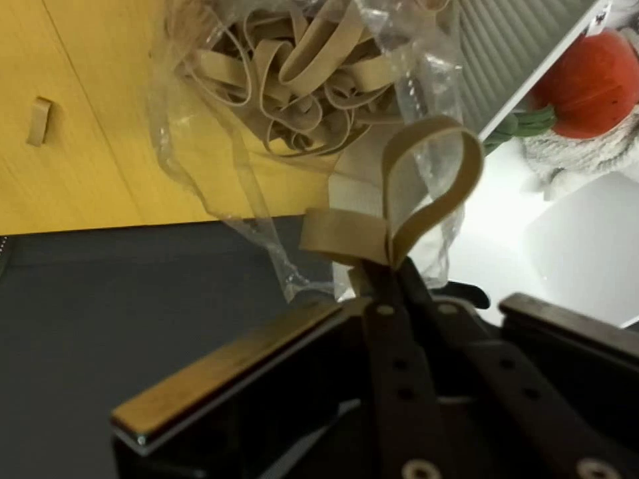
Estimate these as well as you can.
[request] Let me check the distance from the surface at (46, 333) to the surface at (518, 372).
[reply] 554 mm
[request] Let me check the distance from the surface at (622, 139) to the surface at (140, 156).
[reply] 429 mm
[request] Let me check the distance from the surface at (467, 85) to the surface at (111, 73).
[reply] 286 mm
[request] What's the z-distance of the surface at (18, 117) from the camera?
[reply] 428 mm
